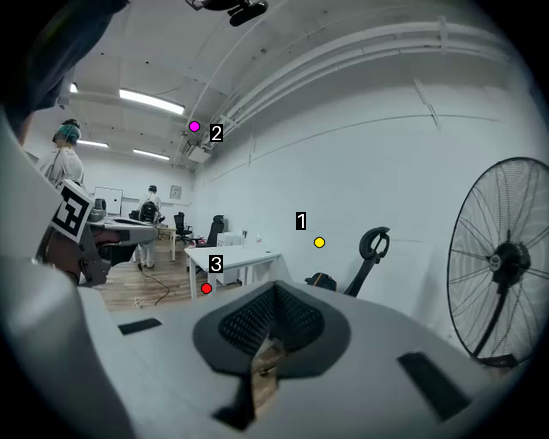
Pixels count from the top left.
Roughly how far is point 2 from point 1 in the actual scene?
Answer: 3.90 m
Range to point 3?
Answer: 1.73 m
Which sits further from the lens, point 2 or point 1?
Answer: point 2
